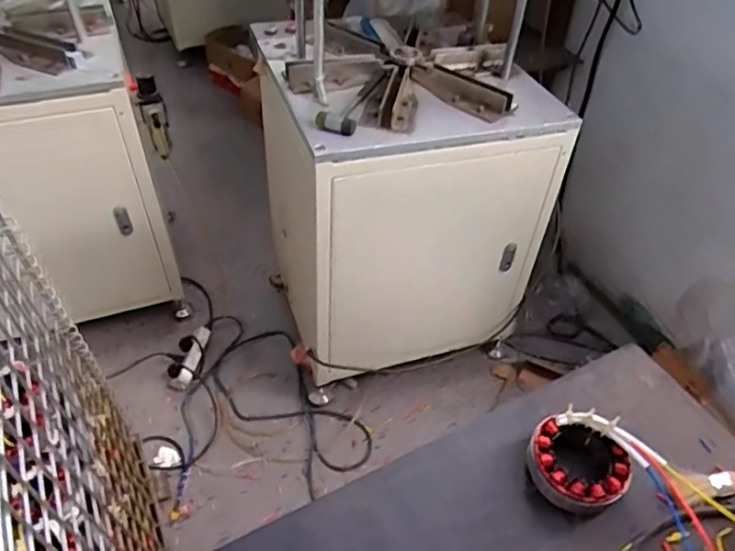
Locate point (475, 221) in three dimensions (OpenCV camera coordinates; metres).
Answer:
(0.233, -0.116, 1.232)

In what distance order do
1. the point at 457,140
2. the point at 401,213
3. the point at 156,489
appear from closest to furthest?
1. the point at 457,140
2. the point at 401,213
3. the point at 156,489

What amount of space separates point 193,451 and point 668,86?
1799mm

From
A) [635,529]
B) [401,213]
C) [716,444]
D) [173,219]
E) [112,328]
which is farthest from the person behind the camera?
[173,219]

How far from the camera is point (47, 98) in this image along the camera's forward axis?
1203 mm

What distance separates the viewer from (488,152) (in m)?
1.098

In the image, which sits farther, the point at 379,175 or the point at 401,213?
the point at 401,213

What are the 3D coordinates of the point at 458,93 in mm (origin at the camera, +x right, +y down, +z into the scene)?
(177, -353, 1103)

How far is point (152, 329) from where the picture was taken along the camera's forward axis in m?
1.672

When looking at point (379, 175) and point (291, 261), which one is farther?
point (291, 261)

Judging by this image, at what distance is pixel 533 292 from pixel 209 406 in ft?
3.251

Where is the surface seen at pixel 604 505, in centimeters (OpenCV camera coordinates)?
(21.0, 20.3, 50.4)

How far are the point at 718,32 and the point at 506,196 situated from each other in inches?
42.18

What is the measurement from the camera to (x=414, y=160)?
41.60 inches

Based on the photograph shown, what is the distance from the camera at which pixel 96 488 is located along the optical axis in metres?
0.883

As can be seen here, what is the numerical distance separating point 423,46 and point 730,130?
1.219 meters

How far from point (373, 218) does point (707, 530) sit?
2.576 ft

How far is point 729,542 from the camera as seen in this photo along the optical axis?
1.640ft

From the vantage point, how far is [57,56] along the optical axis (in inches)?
51.15

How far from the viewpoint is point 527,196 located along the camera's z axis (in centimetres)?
121.1

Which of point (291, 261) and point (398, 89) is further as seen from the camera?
point (291, 261)

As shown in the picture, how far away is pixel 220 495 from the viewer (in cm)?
134.8

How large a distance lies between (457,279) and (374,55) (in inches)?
20.82
